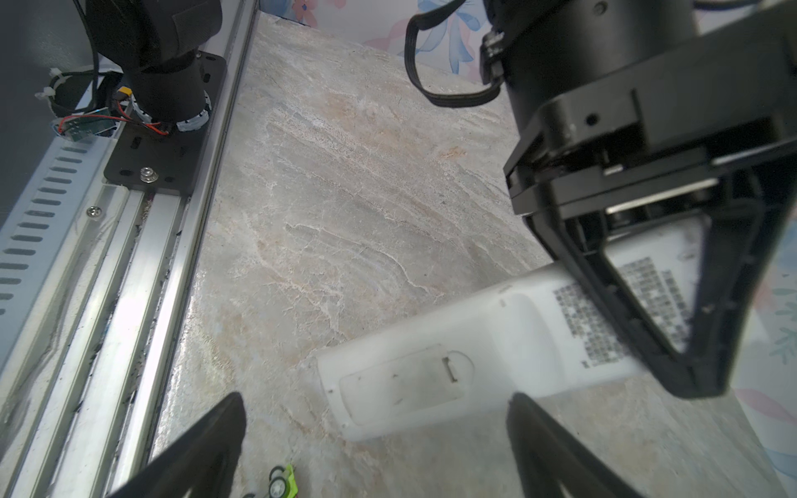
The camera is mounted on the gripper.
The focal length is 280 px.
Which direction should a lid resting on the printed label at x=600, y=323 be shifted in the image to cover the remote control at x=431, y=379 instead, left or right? left
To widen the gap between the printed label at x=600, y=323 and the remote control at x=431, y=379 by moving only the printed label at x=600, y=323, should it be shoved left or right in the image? right
